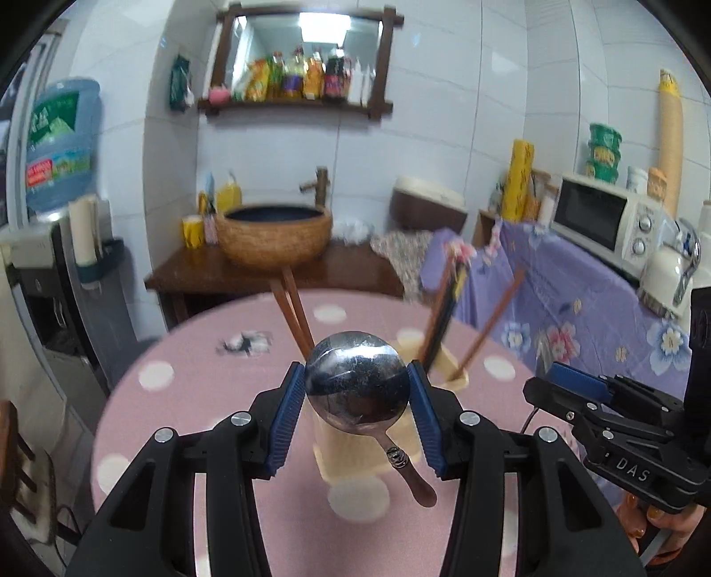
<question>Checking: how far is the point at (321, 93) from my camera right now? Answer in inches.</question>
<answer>30.6 in</answer>
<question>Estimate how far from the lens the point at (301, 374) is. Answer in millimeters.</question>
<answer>115 mm</answer>
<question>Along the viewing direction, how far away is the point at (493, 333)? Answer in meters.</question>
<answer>0.818 m</answer>
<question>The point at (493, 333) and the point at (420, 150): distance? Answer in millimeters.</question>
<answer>790 mm</answer>
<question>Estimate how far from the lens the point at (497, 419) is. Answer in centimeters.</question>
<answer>36.4 cm</answer>
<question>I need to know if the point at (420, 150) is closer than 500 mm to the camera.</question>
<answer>no</answer>
